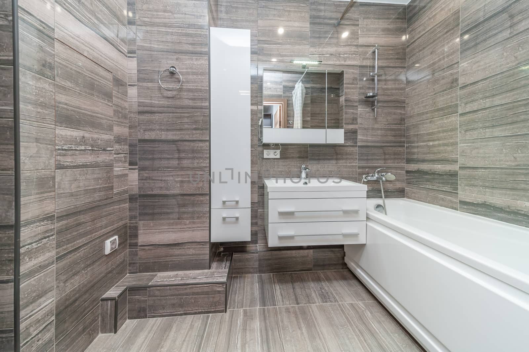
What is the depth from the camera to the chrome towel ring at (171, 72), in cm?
153.3
